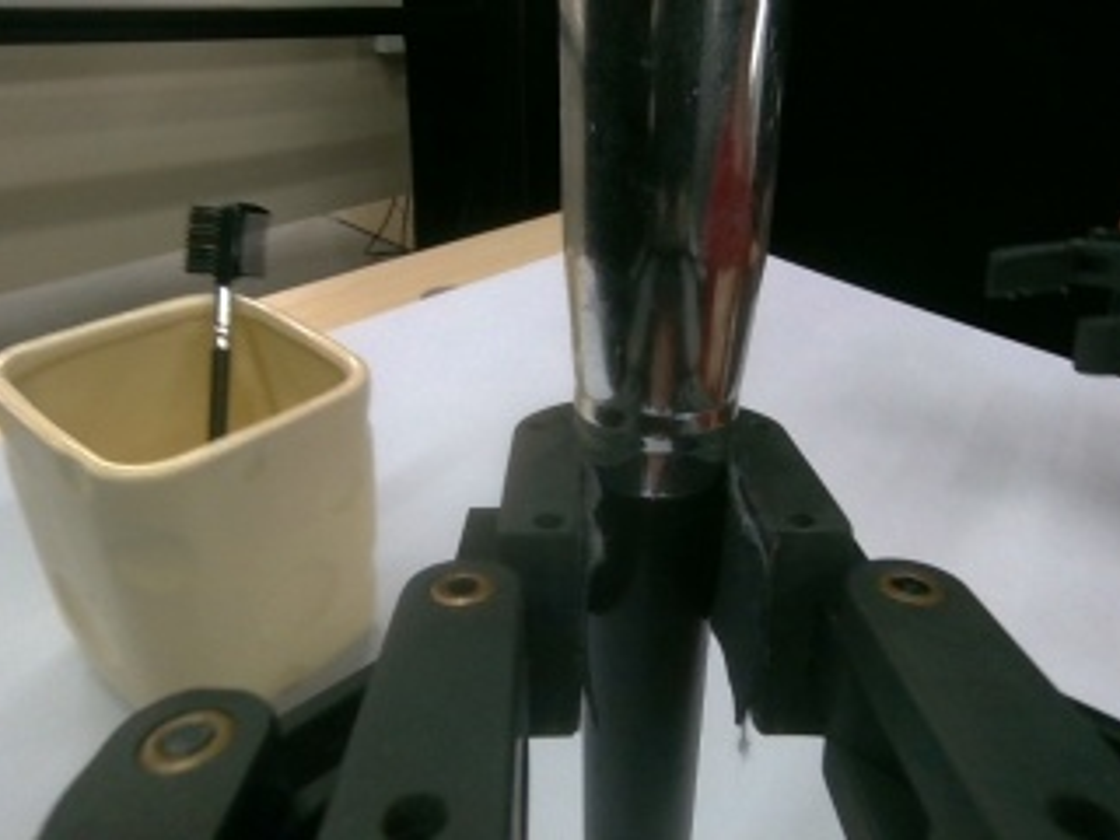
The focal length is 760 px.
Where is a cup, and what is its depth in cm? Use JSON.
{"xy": [180, 509], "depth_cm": 18.1}
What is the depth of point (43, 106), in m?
1.22
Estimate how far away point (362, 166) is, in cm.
179.9
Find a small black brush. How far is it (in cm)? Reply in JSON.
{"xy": [229, 246], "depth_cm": 24.3}
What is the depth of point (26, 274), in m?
1.31
